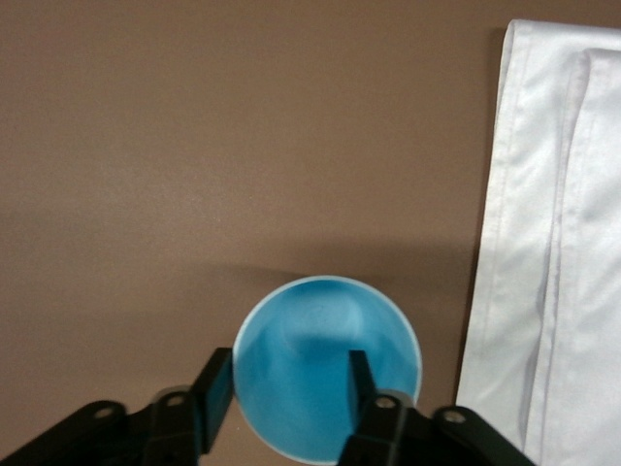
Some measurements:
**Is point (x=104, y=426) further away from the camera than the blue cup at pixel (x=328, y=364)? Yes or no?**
No.

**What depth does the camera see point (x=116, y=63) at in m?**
Somewhere near 0.230 m.

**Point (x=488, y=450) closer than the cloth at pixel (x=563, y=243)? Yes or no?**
Yes.

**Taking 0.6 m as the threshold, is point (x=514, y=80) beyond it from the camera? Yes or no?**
No.

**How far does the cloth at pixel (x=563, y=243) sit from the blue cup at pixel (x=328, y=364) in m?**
Estimated: 0.163 m.

